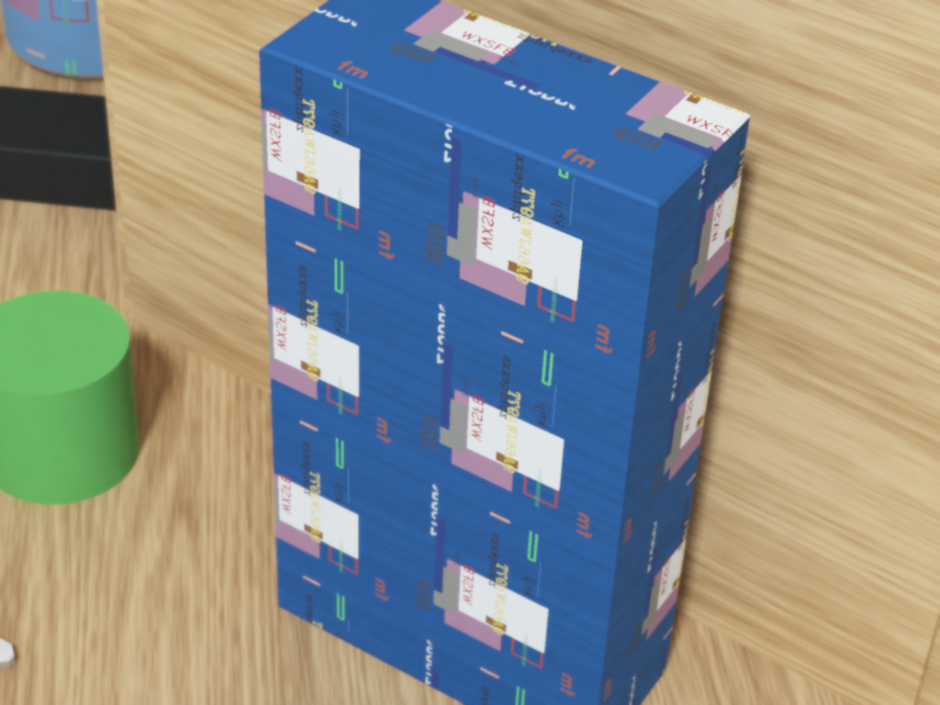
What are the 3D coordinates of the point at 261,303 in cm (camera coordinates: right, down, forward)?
(-5.9, -1.4, 57.3)

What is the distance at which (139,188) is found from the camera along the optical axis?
0.579 meters

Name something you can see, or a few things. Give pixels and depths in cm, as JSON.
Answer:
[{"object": "box", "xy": [487, 345], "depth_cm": 43.0}]

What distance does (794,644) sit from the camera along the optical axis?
20.24 inches

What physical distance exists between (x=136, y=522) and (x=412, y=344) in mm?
142

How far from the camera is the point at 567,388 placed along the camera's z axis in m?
0.423

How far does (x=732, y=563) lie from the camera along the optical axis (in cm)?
51.2

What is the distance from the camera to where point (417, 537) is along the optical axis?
480 mm

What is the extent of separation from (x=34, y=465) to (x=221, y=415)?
0.062m

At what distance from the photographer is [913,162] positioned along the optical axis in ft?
1.362

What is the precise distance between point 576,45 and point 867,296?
3.34 inches

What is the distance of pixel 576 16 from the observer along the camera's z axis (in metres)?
0.448

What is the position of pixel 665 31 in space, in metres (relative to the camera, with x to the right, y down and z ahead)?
(0.042, -0.069, 0.436)

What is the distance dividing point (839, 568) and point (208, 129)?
0.665 ft

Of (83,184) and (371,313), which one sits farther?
(83,184)

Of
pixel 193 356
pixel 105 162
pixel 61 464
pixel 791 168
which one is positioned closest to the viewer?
pixel 791 168

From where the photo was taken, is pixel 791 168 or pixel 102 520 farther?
pixel 102 520

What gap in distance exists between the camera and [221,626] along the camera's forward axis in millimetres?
524
